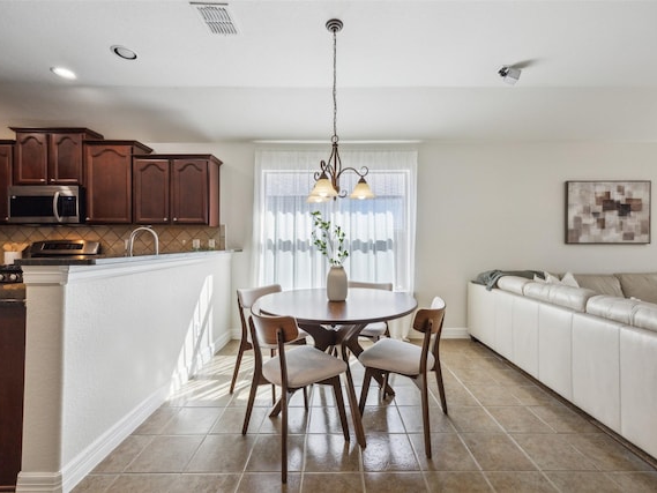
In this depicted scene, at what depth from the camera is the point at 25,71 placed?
2.75 m

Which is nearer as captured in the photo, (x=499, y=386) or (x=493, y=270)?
(x=499, y=386)

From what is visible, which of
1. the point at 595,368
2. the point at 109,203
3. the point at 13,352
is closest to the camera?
the point at 13,352

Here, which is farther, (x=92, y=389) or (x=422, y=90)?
(x=422, y=90)

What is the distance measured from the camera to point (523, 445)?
175 centimetres

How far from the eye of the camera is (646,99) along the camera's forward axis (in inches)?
120

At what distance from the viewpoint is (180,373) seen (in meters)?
2.56

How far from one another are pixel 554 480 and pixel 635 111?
3.85 meters

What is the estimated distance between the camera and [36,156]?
344cm

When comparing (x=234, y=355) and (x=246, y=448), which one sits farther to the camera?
(x=234, y=355)

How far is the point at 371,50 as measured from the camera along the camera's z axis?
7.84 feet

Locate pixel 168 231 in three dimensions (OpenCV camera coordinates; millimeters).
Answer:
(-1984, -186, 3835)

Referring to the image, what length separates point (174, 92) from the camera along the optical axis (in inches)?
120

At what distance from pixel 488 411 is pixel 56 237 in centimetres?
491

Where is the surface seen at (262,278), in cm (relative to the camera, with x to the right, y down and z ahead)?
(-81, 40, 379)

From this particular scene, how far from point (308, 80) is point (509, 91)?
1974mm

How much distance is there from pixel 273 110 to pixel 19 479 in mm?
3203

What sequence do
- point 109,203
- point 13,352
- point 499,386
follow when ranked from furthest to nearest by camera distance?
point 109,203 > point 499,386 > point 13,352

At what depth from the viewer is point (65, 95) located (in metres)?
3.10

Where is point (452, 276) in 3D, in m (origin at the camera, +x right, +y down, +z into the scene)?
(1.57, 0.38, 3.82)

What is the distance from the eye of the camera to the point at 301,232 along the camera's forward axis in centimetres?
379

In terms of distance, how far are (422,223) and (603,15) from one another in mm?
2322

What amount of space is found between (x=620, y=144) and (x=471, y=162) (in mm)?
1883
